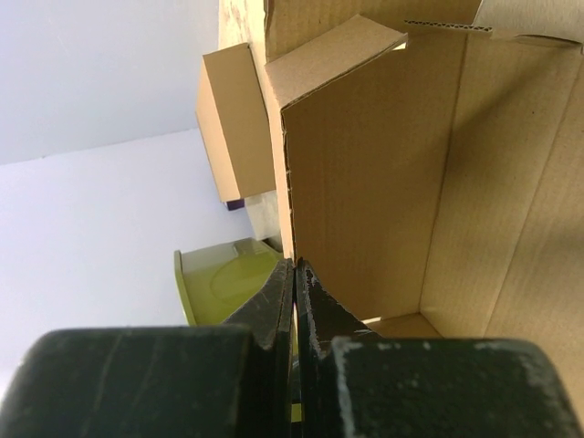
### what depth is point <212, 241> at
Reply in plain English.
Point <212, 241> sits 82.4 cm from the camera.

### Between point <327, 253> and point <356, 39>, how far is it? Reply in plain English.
The distance of point <356, 39> from point <327, 253> is about 10.6 cm.

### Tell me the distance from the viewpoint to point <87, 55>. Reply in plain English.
In this image, the depth of point <87, 55> is roughly 55.6 cm.

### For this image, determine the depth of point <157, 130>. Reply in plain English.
Measured from the camera, point <157, 130> is 83.2 cm away.

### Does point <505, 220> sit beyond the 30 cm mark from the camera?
no

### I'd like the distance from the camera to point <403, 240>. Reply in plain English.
Measured from the camera, point <403, 240> is 20.5 cm away.

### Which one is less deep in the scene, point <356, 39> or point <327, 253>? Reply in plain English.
For point <356, 39> versus point <327, 253>, closer to the camera is point <356, 39>.

